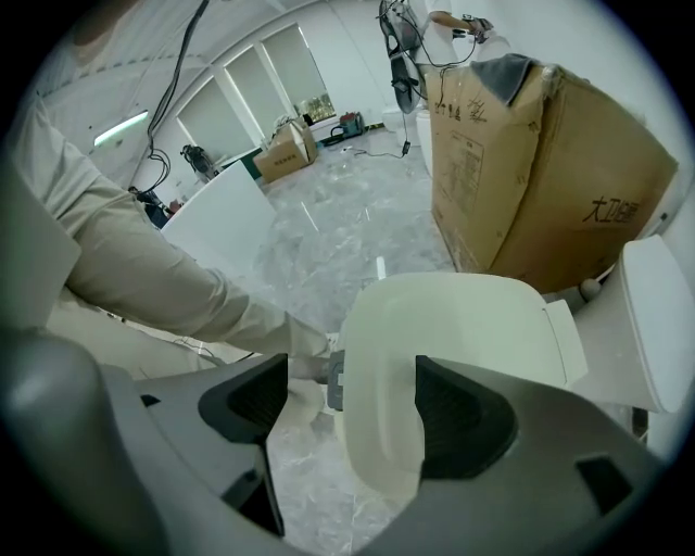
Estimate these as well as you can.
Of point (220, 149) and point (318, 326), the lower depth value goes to point (318, 326).
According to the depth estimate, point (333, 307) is 665 millimeters from the camera.
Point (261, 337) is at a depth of 326 millimeters.
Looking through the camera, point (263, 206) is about 1173 millimeters away.
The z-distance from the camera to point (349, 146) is 1949 millimeters.
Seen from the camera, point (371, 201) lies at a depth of 999 millimeters.
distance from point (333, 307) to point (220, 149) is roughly 4035 millimeters
